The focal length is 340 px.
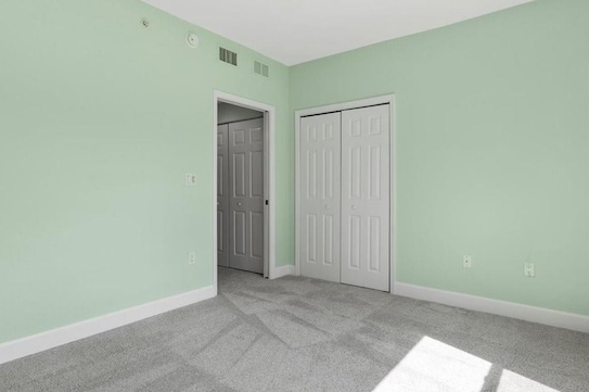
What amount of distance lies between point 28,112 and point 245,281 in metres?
2.80

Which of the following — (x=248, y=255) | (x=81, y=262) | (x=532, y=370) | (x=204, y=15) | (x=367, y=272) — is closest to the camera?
(x=532, y=370)

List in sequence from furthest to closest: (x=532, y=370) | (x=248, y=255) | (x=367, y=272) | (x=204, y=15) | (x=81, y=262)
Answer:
(x=248, y=255) → (x=367, y=272) → (x=204, y=15) → (x=81, y=262) → (x=532, y=370)

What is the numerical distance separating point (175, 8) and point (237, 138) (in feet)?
6.73

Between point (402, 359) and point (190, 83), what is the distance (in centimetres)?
311

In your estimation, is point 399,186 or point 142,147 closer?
point 142,147

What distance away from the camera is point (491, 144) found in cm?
312

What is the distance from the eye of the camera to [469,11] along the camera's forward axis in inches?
122

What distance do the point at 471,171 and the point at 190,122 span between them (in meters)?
2.83

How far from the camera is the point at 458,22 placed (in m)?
3.30

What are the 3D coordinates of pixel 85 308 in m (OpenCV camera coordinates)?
(-1.65, 0.89, 2.79)

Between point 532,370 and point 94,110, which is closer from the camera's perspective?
point 532,370

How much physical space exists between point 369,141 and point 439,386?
2.61 m

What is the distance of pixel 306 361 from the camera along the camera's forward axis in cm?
234

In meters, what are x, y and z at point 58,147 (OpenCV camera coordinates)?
(-1.76, -0.37, 2.65)

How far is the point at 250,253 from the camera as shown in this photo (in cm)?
490

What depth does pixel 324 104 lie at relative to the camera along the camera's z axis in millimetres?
4326

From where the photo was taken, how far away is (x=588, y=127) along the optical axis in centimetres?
266

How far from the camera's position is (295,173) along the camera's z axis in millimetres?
4637

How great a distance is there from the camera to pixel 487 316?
307 centimetres

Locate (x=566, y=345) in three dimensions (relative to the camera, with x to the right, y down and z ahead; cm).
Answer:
(203, 111, 247)

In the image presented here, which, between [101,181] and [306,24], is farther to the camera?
[306,24]

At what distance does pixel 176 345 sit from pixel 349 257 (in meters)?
2.23
